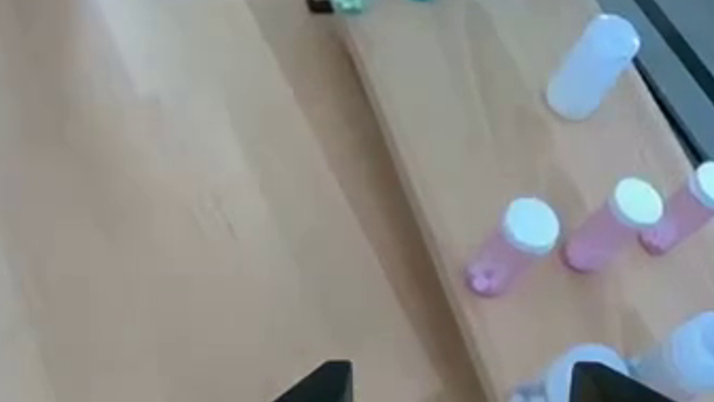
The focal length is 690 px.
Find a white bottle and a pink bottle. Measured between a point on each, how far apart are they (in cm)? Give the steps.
White bottle: at (604, 49), depth: about 39.7 cm
Pink bottle: at (519, 243), depth: about 31.7 cm
Gap across the image: about 13.2 cm
Depth gap = 39.7 - 31.7 = 8.0 cm
Total distance = sqrt(gap across the image^2 + depth gap^2) = sqrt(13.2^2 + 8.0^2) = 15.4 cm
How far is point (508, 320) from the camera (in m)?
0.365
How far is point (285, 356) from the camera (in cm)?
37.3
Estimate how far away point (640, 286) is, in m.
0.397
